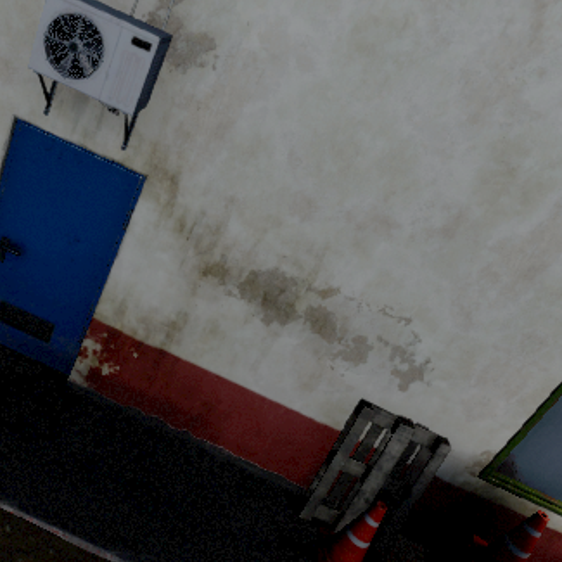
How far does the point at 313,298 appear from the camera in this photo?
14.9 feet

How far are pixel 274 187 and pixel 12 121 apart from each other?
2.11m

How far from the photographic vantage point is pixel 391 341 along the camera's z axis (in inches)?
185

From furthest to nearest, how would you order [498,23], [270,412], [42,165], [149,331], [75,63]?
1. [270,412]
2. [149,331]
3. [42,165]
4. [498,23]
5. [75,63]

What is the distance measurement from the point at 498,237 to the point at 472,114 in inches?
36.5

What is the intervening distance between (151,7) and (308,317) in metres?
2.64

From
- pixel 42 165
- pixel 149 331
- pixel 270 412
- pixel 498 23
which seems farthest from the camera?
pixel 270 412

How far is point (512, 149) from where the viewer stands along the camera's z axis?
13.1 feet

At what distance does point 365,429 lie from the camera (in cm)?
509

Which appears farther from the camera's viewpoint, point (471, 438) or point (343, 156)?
point (471, 438)

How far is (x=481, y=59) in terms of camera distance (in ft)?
12.2

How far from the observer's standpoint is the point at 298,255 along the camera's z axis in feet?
14.4

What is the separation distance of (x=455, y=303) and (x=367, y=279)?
687 millimetres

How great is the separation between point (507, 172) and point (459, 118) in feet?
1.70

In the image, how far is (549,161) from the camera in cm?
402

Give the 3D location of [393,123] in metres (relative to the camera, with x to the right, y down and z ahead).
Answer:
(0.75, -1.11, 3.92)

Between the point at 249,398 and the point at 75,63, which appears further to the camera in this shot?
the point at 249,398

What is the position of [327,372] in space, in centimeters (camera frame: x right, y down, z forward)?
(35, 75, 485)

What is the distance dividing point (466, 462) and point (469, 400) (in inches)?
25.5

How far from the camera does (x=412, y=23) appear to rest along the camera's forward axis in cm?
364

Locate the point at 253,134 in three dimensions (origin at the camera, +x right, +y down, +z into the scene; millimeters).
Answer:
(-219, -1080, 3972)

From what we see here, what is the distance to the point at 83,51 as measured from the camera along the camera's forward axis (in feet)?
11.1

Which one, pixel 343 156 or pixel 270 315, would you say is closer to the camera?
pixel 343 156
